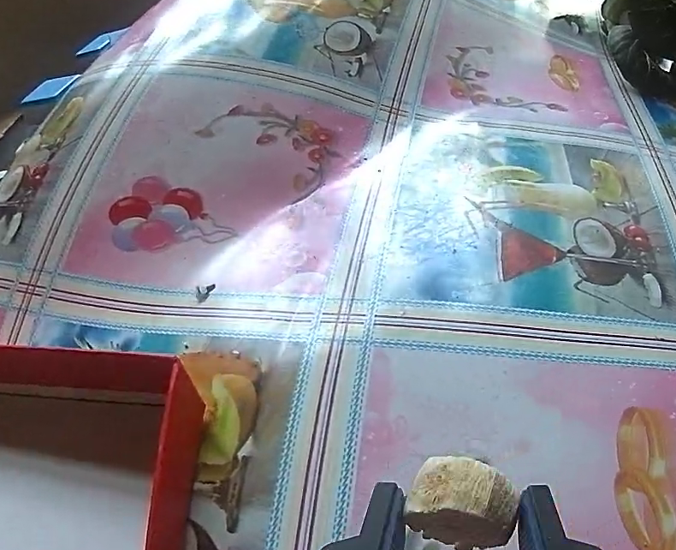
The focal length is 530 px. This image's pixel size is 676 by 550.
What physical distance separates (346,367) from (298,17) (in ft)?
0.765

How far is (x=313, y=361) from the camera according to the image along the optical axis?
0.185 meters

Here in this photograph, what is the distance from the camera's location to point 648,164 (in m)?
0.250

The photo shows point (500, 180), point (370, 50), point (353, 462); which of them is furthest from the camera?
point (370, 50)

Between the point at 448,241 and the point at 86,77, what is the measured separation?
25.1 centimetres

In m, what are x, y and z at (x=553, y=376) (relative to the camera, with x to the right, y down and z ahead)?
(0.074, 0.034, 0.169)

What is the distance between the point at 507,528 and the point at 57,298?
206 millimetres

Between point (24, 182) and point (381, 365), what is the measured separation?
21.3 centimetres

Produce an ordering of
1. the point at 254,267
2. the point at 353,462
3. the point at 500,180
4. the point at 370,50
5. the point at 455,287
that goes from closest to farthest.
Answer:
the point at 353,462 < the point at 455,287 < the point at 254,267 < the point at 500,180 < the point at 370,50

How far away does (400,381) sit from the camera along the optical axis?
0.175 m

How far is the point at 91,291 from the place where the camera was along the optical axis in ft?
0.714

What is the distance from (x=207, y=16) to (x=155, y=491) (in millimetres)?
287

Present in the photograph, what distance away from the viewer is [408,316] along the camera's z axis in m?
0.193

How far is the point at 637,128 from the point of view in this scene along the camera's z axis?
0.912 feet

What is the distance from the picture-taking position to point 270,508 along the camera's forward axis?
15.0 centimetres

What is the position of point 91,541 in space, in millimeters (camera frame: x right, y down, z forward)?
(-84, 77, 140)

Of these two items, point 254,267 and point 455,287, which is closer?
point 455,287

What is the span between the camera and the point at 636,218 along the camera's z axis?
0.220 meters

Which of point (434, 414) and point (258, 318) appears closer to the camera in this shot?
point (434, 414)

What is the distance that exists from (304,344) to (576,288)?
10.8 cm

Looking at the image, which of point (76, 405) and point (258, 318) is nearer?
point (76, 405)

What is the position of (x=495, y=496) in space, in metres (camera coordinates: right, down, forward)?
(0.032, 0.047, 0.101)

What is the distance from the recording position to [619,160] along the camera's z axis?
25.3 cm
